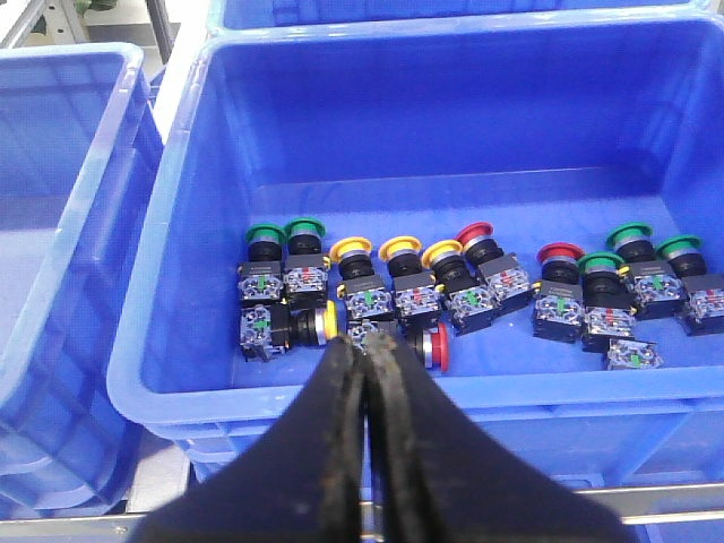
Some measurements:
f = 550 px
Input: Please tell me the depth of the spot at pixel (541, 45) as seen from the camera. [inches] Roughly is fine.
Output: Estimated at 18 inches.
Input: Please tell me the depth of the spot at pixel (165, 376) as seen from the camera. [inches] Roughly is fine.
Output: Somewhere near 12 inches.
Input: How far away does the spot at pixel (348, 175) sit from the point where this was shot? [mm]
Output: 561 millimetres from the camera.
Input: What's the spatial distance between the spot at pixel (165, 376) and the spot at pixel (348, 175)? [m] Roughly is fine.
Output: Best guess: 0.31 metres.
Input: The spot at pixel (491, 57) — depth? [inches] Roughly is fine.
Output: 18 inches, roughly.
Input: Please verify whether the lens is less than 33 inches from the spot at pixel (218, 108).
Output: yes
